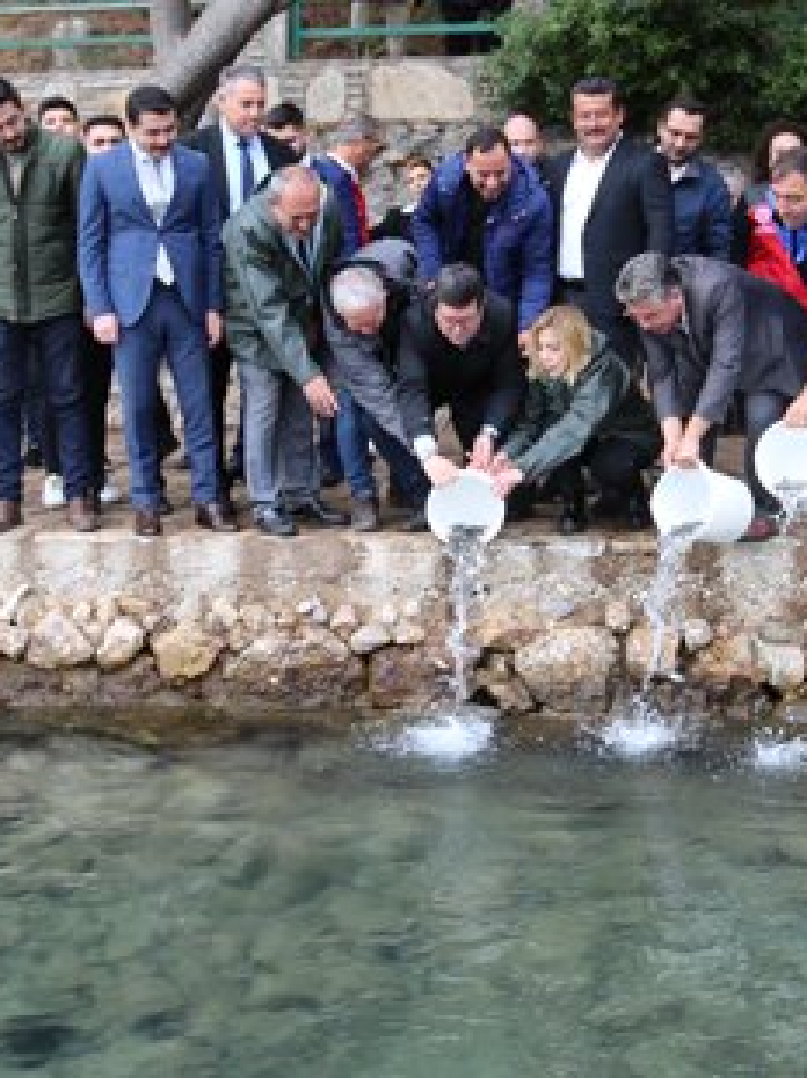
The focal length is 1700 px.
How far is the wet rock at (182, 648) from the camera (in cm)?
654.3
